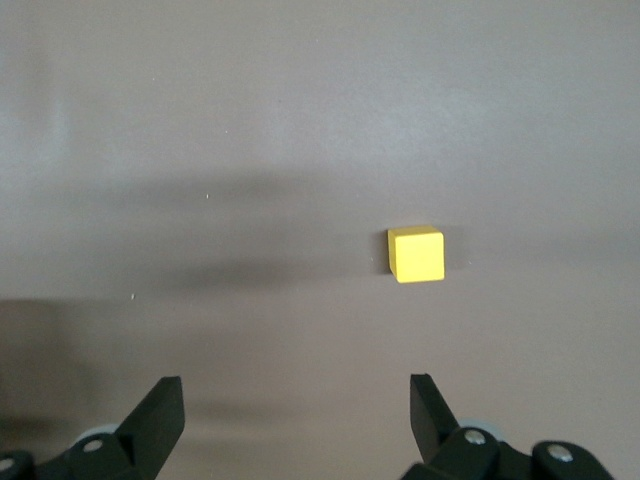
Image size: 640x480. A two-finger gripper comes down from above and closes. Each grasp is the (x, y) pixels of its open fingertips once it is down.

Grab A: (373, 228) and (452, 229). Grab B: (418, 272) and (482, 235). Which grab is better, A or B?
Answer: A

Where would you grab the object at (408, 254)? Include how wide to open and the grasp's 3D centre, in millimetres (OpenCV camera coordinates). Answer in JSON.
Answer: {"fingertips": [[381, 254], [445, 248]], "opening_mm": 71, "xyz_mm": [100, 11, 426]}

